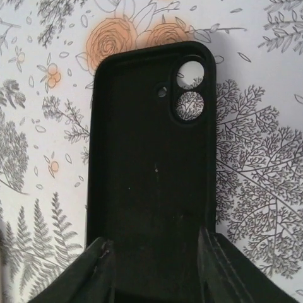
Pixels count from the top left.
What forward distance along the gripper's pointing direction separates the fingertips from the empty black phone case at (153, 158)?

Approximately 7.4 cm.

